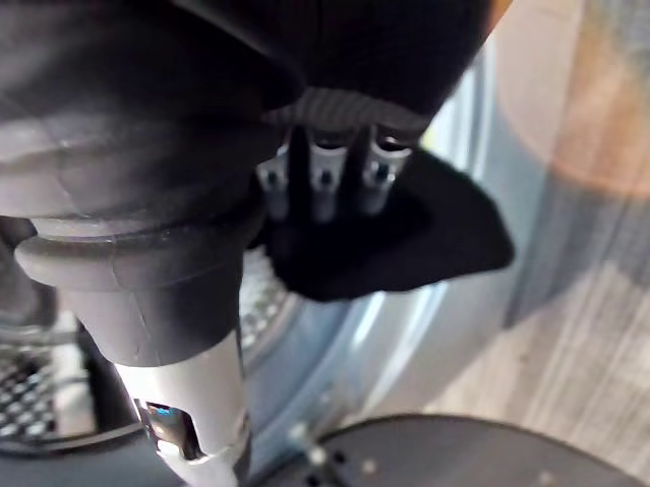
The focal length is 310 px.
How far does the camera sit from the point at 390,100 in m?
0.088

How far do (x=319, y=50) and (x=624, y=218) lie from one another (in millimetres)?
457

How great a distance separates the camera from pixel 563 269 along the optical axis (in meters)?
0.426

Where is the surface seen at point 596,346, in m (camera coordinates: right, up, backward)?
(0.371, -0.141, -0.423)

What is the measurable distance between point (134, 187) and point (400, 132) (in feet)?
0.305

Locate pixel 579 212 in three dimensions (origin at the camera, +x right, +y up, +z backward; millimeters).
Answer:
(317, 38, -395)

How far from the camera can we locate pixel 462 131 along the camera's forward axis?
0.231 m

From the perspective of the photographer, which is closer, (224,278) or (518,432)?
(224,278)

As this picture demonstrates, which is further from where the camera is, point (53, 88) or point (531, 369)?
point (531, 369)

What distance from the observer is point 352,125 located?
0.099 m

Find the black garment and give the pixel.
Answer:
(406, 244)

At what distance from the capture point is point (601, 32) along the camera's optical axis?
329 millimetres

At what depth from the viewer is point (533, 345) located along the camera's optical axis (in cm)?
48.7

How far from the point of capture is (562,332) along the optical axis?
452mm

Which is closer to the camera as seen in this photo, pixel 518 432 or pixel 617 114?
pixel 518 432

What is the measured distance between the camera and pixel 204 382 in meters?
0.062

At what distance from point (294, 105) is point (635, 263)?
47.4cm

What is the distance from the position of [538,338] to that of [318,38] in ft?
1.844
